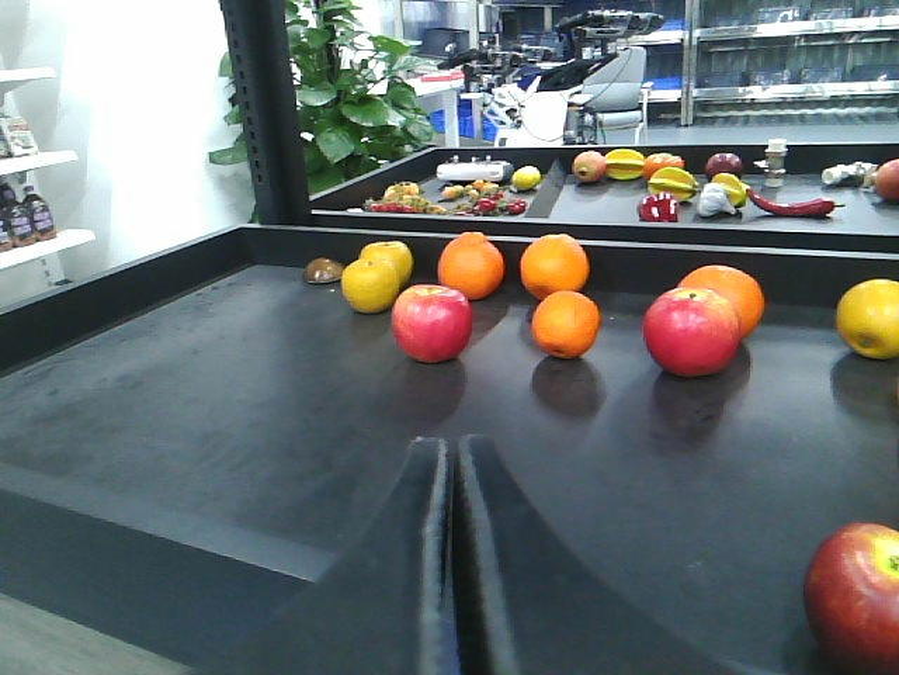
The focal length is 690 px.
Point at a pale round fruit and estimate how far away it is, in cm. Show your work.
Location: (868, 305)
Opposite edges: (867, 280), (867, 356)
Span in pixels = 356 − 280 = 76 px
Physical span ≈ 8.0 cm
Depth = focal length × physical span ÷ span in pixels = 690 × 8.0 ÷ 76 = 72.6 cm
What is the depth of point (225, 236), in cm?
119.3
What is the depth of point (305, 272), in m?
1.137
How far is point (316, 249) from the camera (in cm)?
118.1
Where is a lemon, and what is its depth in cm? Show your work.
Location: (370, 281)
Opposite edges: (342, 285), (399, 285)
Span in pixels = 399 − 342 = 57 px
Physical span ≈ 8.0 cm
Depth = focal length × physical span ÷ span in pixels = 690 × 8.0 ÷ 57 = 96.8 cm
